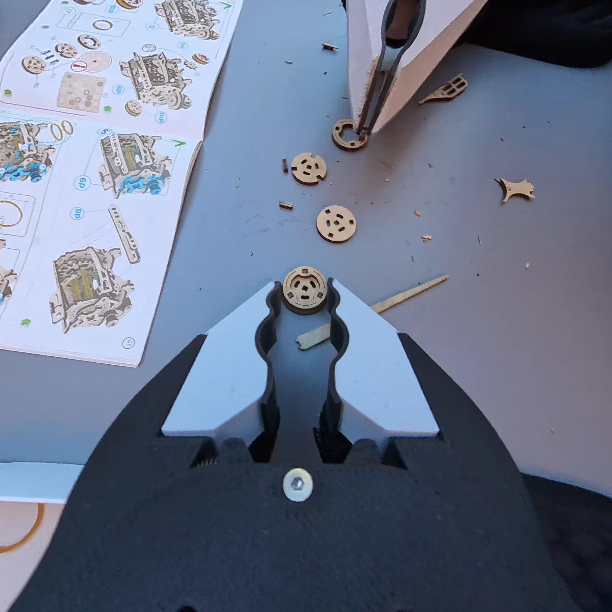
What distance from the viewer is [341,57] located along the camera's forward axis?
0.674 feet

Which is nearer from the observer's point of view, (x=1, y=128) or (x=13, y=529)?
(x=13, y=529)

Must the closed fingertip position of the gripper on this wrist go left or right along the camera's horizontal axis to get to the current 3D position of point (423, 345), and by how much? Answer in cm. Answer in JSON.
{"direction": "right", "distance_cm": 7.1}

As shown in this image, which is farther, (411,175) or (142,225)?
(411,175)

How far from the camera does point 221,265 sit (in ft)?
0.52

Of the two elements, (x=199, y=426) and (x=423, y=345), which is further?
(x=423, y=345)

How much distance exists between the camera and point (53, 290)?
0.15 meters

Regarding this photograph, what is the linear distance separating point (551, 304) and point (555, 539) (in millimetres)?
125

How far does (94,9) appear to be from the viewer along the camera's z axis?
7.82 inches

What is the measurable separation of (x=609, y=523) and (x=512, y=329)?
0.314 feet

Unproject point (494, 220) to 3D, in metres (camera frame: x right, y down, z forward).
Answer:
(0.130, -0.059, 0.177)

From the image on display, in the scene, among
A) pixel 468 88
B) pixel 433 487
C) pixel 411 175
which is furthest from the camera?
pixel 468 88

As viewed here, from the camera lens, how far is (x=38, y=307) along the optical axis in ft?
0.47

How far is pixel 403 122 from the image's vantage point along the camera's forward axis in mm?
193

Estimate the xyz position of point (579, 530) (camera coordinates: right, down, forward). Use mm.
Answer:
(124, 102, 116)

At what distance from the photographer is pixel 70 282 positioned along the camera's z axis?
5.81 inches

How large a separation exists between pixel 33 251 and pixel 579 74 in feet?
1.40

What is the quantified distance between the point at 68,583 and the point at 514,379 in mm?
195

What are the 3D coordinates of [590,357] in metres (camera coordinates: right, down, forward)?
(0.174, 0.031, 0.157)

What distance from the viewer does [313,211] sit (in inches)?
6.71

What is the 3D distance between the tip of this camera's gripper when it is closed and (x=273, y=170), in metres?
0.09

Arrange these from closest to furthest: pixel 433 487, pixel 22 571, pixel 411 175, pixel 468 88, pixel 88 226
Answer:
pixel 433 487
pixel 22 571
pixel 88 226
pixel 411 175
pixel 468 88

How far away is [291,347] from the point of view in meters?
0.15

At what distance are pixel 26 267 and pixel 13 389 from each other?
0.07 metres

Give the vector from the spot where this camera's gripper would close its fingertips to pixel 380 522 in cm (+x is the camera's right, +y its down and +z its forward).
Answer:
(1.4, 5.3, -10.7)

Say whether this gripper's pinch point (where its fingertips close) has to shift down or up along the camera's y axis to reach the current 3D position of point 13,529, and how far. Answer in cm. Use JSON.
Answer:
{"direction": "down", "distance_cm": 11.8}

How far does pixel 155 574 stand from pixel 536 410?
0.19m
